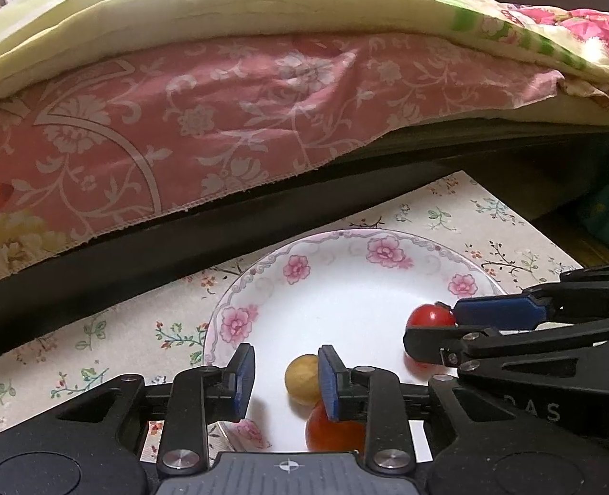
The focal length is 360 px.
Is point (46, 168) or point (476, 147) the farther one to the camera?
point (476, 147)

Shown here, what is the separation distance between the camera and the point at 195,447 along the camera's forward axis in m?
0.060

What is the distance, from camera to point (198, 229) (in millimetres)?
251

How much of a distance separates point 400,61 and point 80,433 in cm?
32.0

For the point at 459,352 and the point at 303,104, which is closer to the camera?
the point at 459,352

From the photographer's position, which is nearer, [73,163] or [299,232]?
[73,163]

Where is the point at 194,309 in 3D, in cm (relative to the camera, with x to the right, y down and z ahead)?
(-7.6, 4.2, 23.6)

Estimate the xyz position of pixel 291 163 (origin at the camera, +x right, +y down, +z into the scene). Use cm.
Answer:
(-0.9, -6.1, 25.5)

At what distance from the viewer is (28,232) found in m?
0.186

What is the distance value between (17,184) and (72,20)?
0.112 metres

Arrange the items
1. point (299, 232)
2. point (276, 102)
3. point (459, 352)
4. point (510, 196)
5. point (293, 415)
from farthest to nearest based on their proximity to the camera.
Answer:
point (510, 196), point (299, 232), point (276, 102), point (293, 415), point (459, 352)

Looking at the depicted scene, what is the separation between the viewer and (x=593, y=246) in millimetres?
774

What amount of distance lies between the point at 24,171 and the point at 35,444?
0.666 feet

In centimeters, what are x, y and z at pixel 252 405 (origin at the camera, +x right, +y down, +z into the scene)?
(-2.6, 8.0, 16.9)

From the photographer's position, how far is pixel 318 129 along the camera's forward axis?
9.98 inches

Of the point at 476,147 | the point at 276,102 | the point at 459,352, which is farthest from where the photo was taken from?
the point at 476,147

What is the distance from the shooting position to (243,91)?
226 millimetres

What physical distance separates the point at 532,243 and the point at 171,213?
312mm

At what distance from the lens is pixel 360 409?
0.335ft

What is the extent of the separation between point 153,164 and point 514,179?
1.513 ft

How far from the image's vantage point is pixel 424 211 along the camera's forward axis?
32.1cm

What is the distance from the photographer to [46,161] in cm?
18.3

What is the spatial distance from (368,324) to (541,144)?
1.488 ft
